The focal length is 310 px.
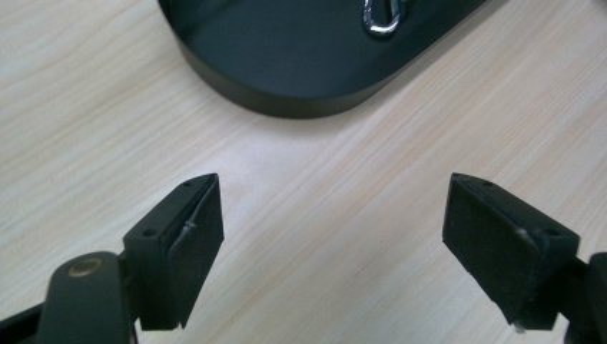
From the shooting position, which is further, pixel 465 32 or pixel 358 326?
pixel 465 32

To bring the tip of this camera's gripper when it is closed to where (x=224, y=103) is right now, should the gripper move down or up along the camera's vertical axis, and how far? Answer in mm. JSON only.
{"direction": "up", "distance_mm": 46}

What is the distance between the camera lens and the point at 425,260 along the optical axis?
0.573ft

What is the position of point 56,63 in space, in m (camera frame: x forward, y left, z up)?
(0.170, 0.136, 0.060)

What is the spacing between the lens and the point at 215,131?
174mm

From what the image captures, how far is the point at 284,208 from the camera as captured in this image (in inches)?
6.69

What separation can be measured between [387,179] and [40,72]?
201 millimetres

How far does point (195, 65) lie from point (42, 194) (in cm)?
10.1

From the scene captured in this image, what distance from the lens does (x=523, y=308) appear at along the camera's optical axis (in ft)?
0.226

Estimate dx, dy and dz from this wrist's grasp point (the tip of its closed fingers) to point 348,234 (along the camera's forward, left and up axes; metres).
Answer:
(0.058, -0.015, -0.027)

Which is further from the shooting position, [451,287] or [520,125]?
[520,125]

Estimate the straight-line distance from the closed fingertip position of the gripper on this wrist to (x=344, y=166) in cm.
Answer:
6.8

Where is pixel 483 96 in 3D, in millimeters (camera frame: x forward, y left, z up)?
(201, -117, 49)

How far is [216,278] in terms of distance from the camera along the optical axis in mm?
159

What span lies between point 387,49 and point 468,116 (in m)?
0.067

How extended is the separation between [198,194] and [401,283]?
13.1cm

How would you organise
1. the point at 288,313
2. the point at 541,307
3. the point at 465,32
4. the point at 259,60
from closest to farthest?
the point at 541,307, the point at 288,313, the point at 259,60, the point at 465,32

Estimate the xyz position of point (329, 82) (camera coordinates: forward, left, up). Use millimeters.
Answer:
(189, -16, 55)

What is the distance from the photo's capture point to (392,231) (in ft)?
0.575

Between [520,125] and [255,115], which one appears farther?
[520,125]

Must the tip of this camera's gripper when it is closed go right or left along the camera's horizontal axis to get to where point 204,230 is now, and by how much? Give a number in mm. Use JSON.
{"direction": "left", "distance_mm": 37}

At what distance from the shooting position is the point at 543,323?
0.070 m

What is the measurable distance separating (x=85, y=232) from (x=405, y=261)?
0.169 m

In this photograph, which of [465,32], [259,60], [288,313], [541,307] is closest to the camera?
[541,307]

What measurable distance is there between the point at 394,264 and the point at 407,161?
0.060 metres

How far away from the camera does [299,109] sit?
0.168 m

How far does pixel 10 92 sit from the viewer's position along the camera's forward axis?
0.536 feet
